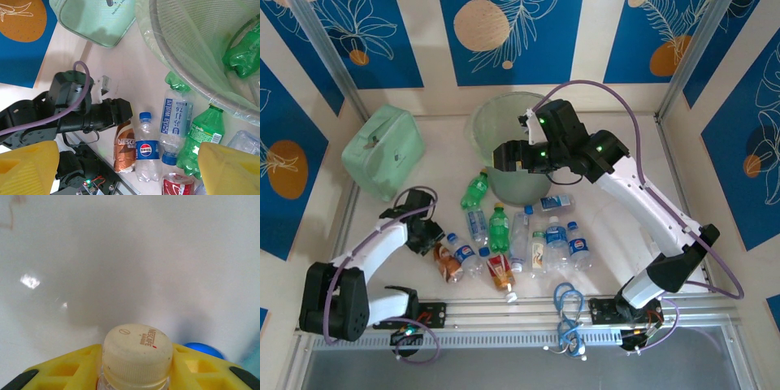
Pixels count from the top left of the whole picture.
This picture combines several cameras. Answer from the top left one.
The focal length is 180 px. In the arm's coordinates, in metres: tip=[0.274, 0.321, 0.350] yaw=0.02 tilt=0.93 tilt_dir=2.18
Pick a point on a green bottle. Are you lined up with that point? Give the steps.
Green bottle: pixel (248, 53)
Spot straight below the gripper: (227, 139)
Gap right in the image ≈ 0.060 m
Gap up in the image ≈ 0.151 m
Image right, in the arm's axes = (cos(yaw), sin(yaw)) = (cos(0.02), sin(0.02)) = (1.000, 0.020)
Image up, in the arm's axes = (-sin(yaw), cos(yaw)) = (-0.020, 1.000)
Move = gap right * image right + gap up * image up = 0.060 * (1.000, 0.020) + 0.151 * (-0.020, 1.000) = (0.057, 0.152) m
New position = tip + move = (0.274, 0.321) + (0.057, 0.152) = (0.331, 0.473) m
Distance to move = sqrt(0.057^2 + 0.152^2) = 0.162 m
Lined up (within 0.02 m)? 0.162 >= 0.02, so no
